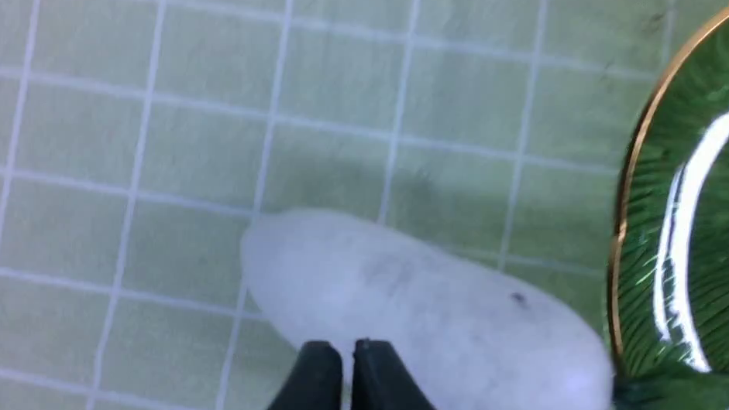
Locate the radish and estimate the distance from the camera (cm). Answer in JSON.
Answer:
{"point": [424, 327], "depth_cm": 21.2}
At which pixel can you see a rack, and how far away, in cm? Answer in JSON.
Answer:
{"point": null, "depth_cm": null}
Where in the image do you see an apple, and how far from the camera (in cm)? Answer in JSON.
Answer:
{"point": null, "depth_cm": null}
